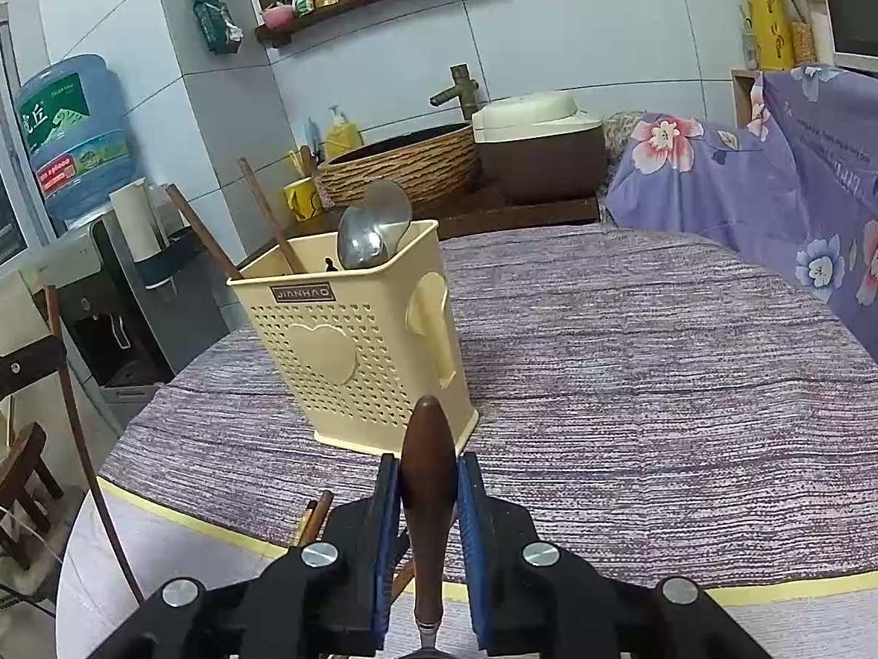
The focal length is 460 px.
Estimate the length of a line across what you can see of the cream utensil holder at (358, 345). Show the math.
True span ≈ 16.9 cm
Edge pixels: (328, 233), (375, 453)
Span in pixels = √((375 − 328)² + (453 − 233)²) = 225 px
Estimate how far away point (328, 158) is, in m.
1.191
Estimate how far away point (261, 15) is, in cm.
102.7
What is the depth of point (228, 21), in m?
0.845
